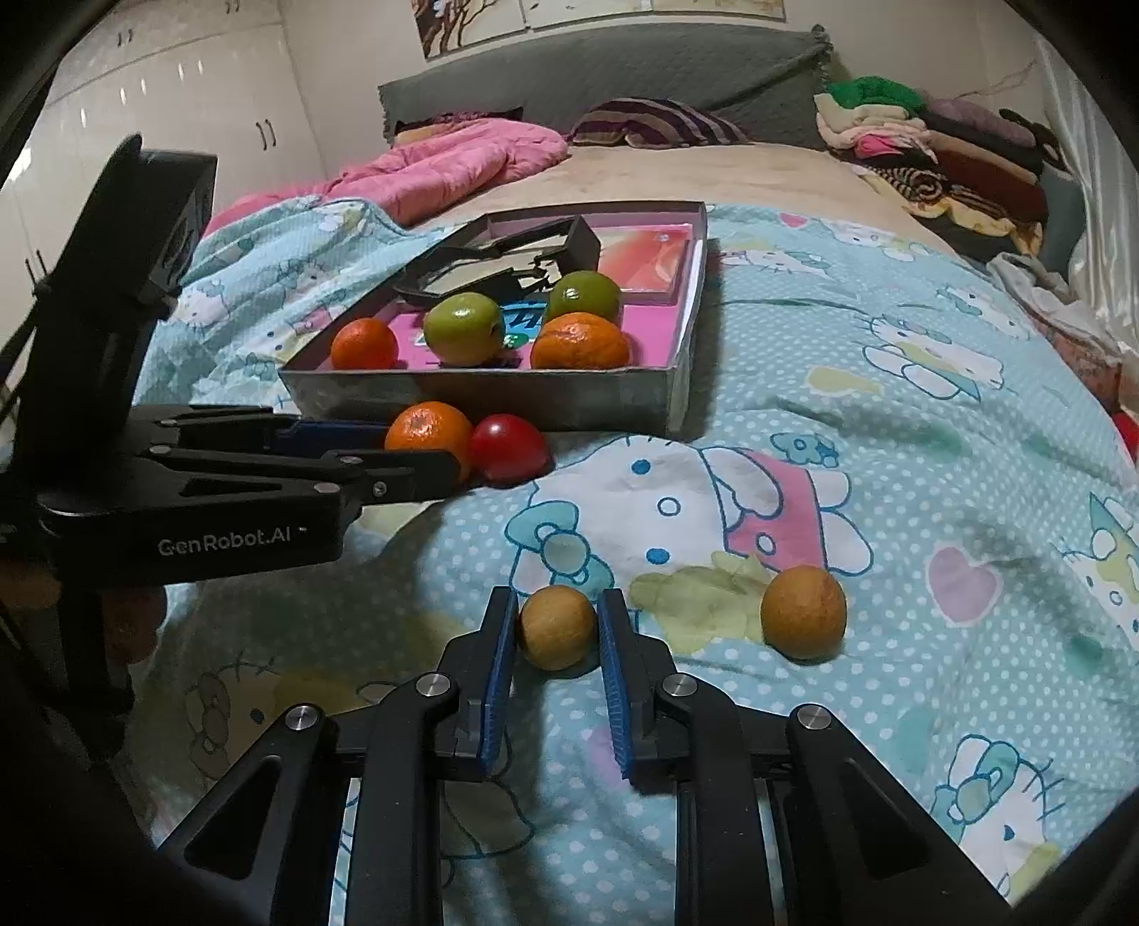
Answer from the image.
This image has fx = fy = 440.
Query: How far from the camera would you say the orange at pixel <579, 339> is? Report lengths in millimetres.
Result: 160 millimetres.
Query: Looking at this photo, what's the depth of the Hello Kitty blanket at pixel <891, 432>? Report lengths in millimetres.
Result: 141 millimetres.
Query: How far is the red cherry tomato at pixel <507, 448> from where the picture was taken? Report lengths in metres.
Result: 0.16 metres.
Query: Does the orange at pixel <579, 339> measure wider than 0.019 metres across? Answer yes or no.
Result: Yes.
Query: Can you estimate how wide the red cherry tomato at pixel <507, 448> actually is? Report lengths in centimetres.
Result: 3 centimetres.
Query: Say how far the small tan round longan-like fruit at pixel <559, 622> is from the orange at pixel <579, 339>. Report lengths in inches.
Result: 4 inches.
